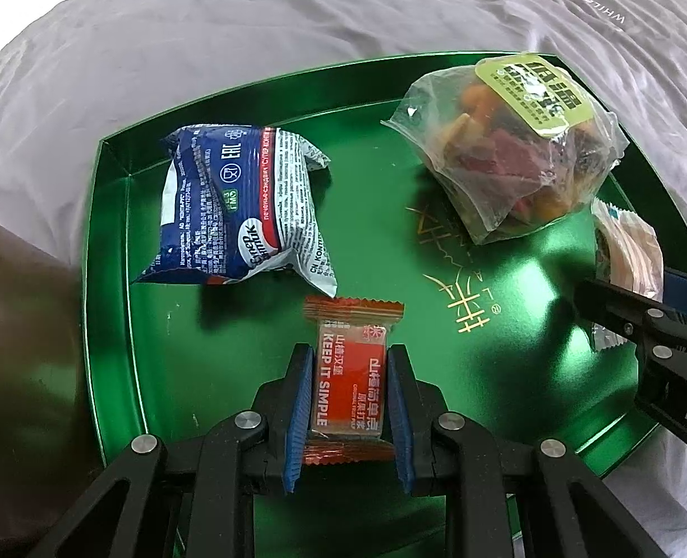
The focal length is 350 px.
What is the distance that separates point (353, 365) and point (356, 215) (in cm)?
7.0

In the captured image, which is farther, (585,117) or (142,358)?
(142,358)

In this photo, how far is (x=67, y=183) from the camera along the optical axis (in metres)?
0.153

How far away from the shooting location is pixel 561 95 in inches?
3.87

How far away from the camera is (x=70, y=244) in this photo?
14.1 cm

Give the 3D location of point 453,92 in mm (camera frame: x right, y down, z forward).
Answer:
(41, -68, 109)

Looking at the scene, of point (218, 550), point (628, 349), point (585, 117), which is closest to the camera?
point (218, 550)

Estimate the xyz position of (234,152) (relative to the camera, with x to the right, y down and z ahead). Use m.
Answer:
(-0.040, -0.046, 0.115)

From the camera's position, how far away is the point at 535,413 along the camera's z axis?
119 mm

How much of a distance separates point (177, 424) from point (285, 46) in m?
0.227

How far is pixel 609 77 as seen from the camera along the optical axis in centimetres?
19.3

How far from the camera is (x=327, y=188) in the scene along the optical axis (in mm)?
158

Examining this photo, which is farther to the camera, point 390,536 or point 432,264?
point 432,264

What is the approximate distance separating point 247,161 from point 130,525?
0.373 ft

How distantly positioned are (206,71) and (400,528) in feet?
0.870

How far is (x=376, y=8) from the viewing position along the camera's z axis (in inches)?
8.29

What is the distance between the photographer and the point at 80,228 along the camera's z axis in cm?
14.5

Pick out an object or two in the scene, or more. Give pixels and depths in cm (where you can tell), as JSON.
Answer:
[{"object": "blue packet", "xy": [238, 213], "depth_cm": 11.2}, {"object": "bed", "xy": [289, 17], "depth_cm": 20.7}, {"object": "little red candy", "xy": [350, 381], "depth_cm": 11.0}, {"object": "clear bag", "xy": [513, 157]}, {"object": "green tray", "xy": [121, 337], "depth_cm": 12.7}]
